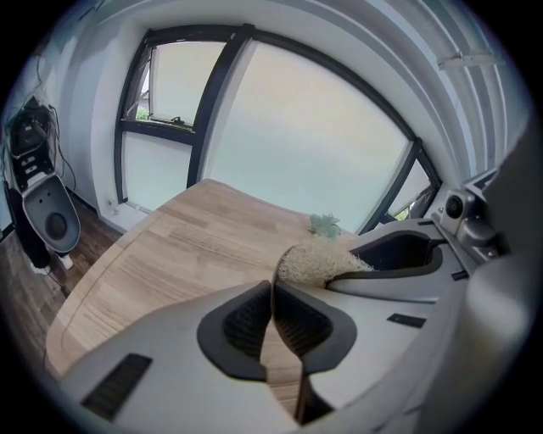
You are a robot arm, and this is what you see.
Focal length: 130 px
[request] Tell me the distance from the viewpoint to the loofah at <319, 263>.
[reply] The camera's distance to the loofah at <319, 263> comes out to 8.4 centimetres.
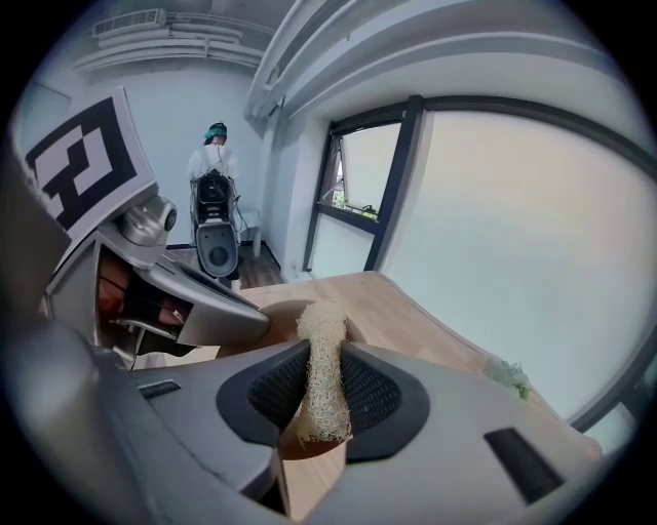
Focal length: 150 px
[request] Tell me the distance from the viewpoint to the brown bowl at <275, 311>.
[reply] The camera's distance to the brown bowl at <275, 311> comes out to 13.0 centimetres.
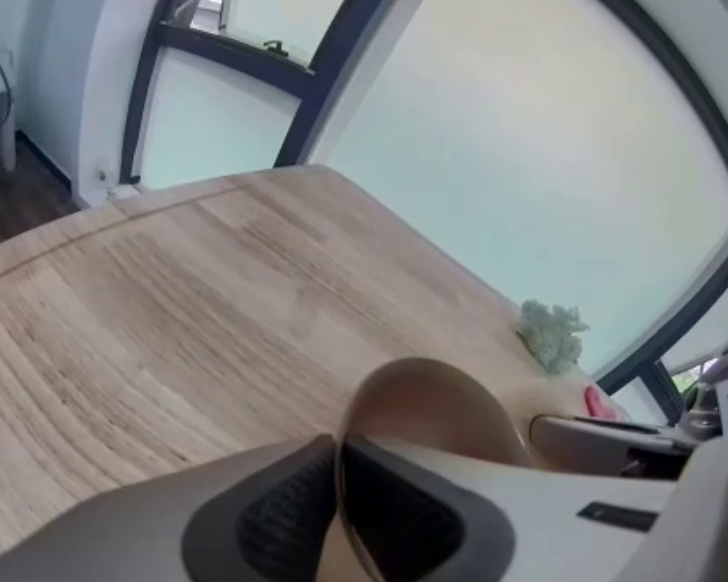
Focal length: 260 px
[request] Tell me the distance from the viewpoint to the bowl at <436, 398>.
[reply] The camera's distance to the bowl at <436, 398> comes out to 13.6 centimetres.
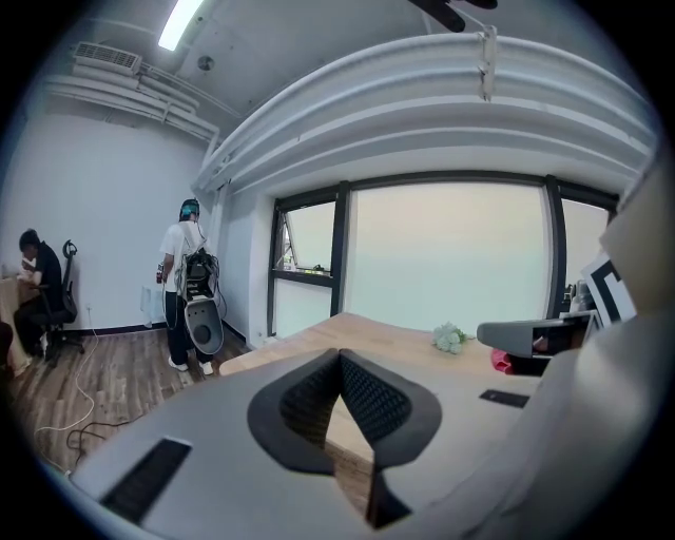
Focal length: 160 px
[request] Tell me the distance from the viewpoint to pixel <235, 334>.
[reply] The camera's distance to pixel <235, 334> comes out to 173.0 centimetres.
